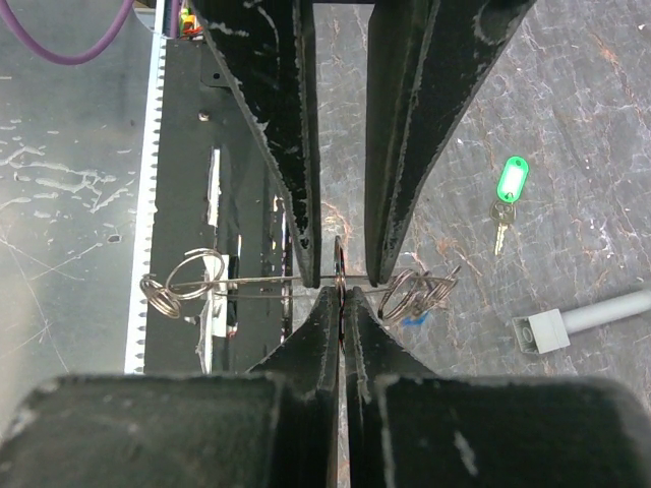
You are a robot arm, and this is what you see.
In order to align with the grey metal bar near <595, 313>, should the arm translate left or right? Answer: Right.
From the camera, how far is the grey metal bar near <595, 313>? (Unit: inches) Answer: Roughly 14.9 in.
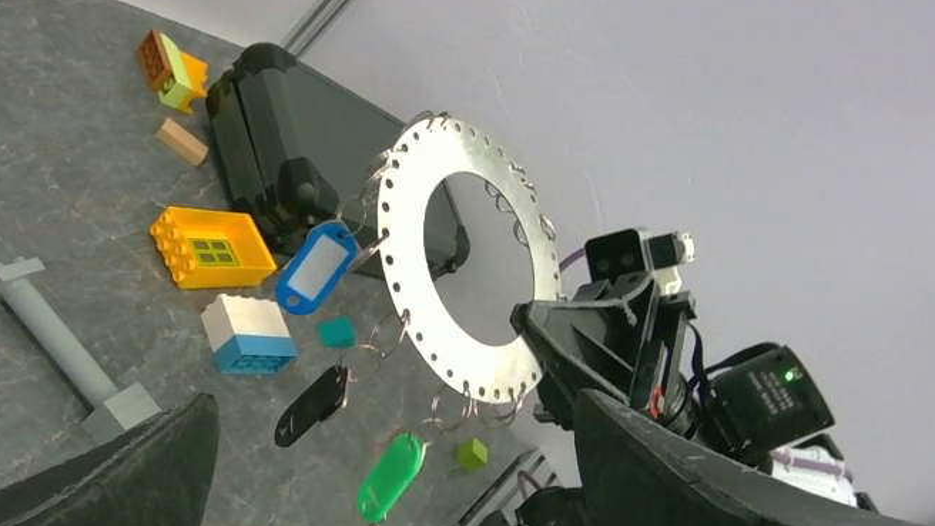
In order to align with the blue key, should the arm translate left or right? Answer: Left.
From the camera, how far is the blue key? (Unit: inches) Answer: Roughly 10.8 in.
